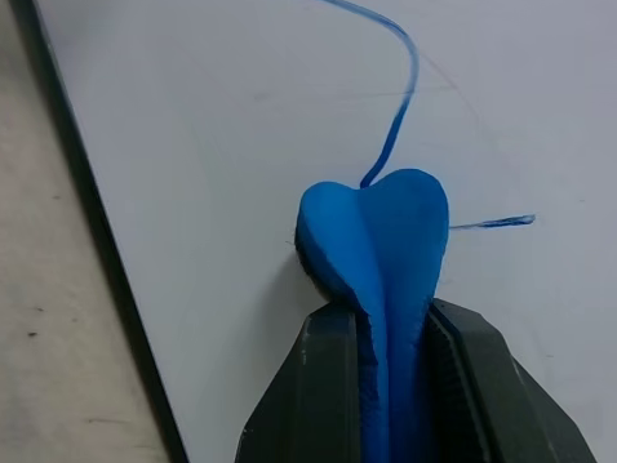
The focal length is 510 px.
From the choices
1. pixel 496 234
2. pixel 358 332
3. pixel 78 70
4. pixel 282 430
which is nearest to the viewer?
pixel 282 430

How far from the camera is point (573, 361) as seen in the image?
0.110 m

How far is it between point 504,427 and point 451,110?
0.081 metres

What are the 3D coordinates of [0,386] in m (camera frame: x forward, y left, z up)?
(0.113, 0.068, -0.034)

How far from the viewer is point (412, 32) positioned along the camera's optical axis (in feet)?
0.404

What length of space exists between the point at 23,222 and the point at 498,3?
129 millimetres

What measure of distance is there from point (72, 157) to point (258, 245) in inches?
2.44

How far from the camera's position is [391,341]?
0.084 metres

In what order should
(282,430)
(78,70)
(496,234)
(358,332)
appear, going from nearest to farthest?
(282,430) → (358,332) → (496,234) → (78,70)

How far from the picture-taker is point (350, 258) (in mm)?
95

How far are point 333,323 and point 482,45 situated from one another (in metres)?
0.081

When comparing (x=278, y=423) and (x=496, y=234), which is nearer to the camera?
(x=278, y=423)

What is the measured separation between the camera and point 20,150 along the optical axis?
0.455 ft

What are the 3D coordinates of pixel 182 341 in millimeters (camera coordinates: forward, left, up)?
(133, 33, -29)

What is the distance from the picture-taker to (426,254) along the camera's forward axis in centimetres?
9.5

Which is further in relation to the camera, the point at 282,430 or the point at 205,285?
the point at 205,285

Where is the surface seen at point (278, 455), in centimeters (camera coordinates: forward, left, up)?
(6.1, 0.4, -2.7)

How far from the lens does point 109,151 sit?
0.141 m

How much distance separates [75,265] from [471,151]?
10.6 centimetres

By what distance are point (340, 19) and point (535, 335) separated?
88 millimetres

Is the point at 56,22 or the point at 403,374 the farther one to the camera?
the point at 56,22

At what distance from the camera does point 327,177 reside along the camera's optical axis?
124mm

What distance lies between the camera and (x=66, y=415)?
0.397 feet
